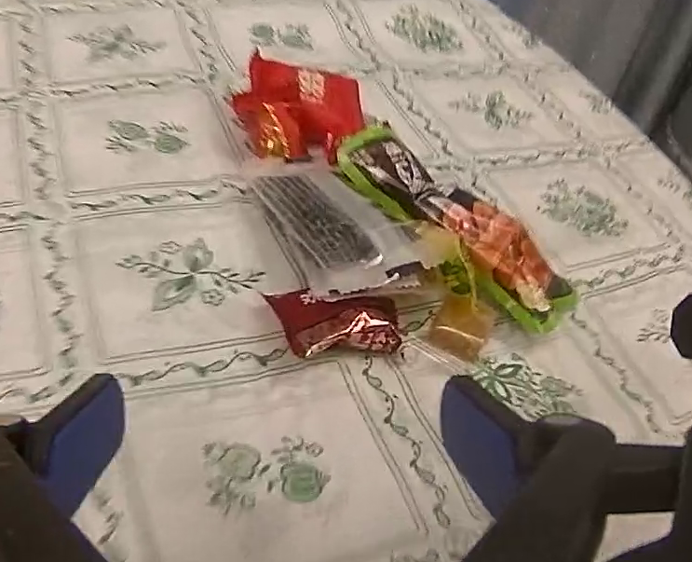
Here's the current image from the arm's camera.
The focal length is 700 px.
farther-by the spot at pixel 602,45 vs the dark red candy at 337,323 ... 99.3 cm.
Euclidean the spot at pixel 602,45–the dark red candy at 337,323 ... 120.6 cm.
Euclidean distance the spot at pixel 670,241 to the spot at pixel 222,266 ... 23.2 cm.
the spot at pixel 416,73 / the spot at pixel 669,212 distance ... 16.9 cm.
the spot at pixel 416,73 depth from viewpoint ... 40.1 cm.
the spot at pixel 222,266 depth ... 26.3 cm.
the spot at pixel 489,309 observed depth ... 26.2 cm.
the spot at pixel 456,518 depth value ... 21.1 cm.
